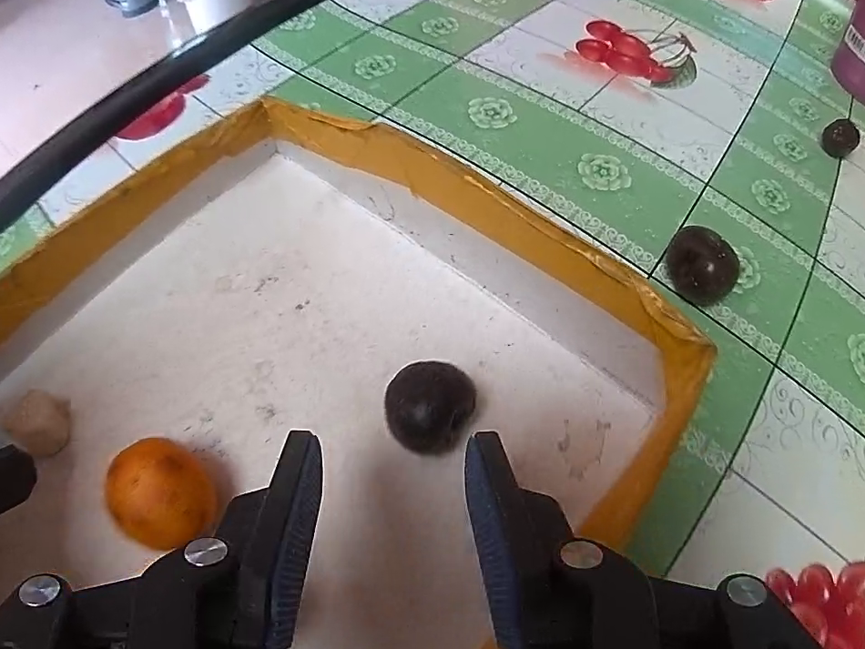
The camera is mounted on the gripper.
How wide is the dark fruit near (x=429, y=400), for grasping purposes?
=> 0.023 metres
